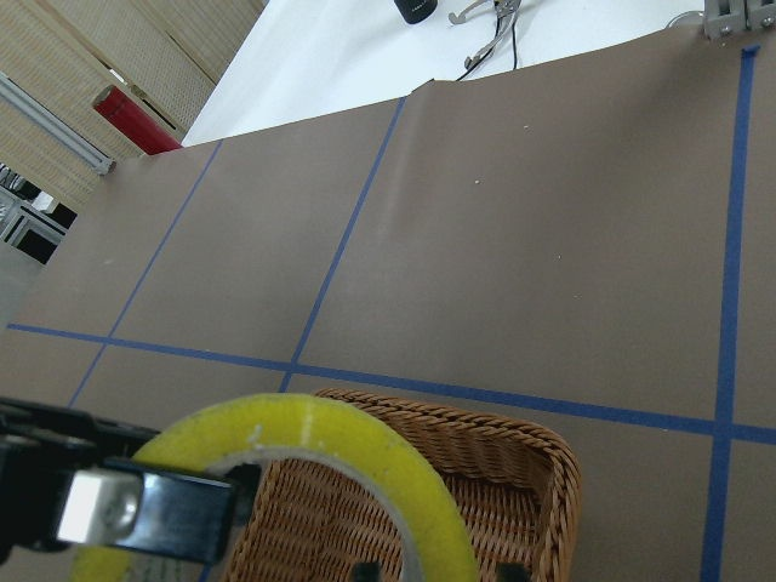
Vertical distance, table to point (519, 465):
3.6 cm
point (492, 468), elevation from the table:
2.6 cm
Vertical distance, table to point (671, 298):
0.0 cm
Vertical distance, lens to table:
40.5 cm
